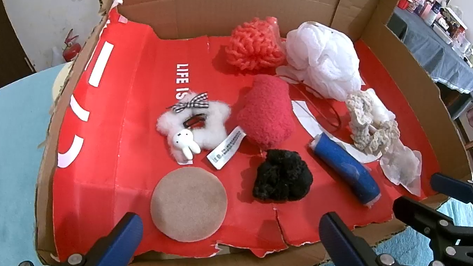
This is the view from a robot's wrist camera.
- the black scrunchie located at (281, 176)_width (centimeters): 4.0
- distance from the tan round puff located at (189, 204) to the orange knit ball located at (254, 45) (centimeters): 15.1
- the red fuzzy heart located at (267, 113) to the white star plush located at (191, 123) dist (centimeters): 6.0
